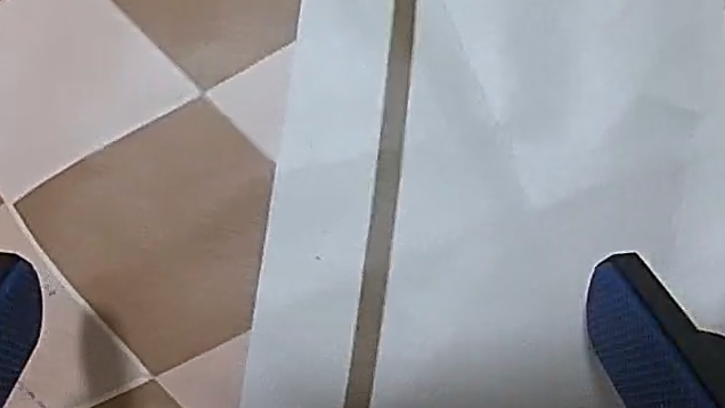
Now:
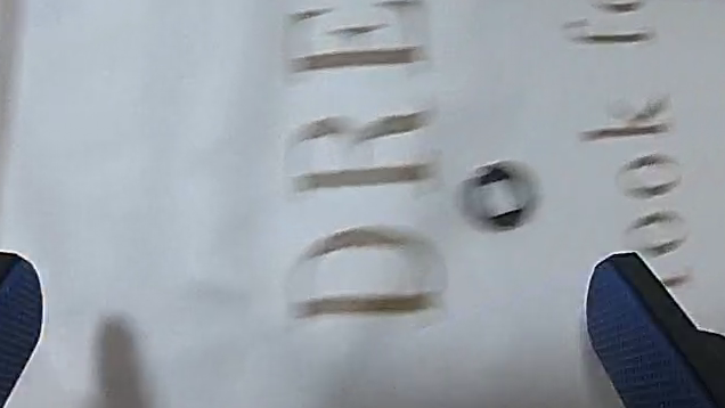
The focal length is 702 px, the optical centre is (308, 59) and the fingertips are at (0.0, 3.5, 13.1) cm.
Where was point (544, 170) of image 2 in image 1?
out of view
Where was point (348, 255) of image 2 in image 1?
out of view
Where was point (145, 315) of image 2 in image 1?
[599, 129]
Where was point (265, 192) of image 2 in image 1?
[705, 22]
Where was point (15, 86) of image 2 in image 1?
out of view
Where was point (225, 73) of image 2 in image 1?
out of view
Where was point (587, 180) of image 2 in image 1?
out of view
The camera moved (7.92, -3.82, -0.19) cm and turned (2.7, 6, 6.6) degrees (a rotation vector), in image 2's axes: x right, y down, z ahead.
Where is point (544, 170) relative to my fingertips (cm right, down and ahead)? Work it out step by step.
Same point in image 1: out of view, so can't triangulate
Depth ≈ 14.1 cm
Right of the camera ≈ 5.0 cm
Down from the camera ≈ 2.3 cm
From the fingertips = (right, down, depth) − fingertips = (5.0, 2.3, 14.1) − (0.0, 3.5, 13.1) = (5.0, -1.2, 1.0) cm
If I closed now, would that point be between the fingertips? no
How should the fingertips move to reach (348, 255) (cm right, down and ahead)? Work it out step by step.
Same point in image 1: out of view, so can't triangulate
Depth ≈ 13.8 cm
Right of the camera = (x − centre x) × depth ÷ focal length = (348 − 308) × 13.8 ÷ 702 = 0.8 cm
Down from the camera = (y − centre y) × depth ÷ focal length = (255 − 59) × 13.8 ÷ 702 = 3.9 cm
From the fingertips = (right, down, depth) − fingertips = (0.8, 3.9, 13.8) − (0.0, 3.5, 13.1) = (0.8, 0.4, 0.7) cm
If I closed now, would that point be between the fingertips? maybe
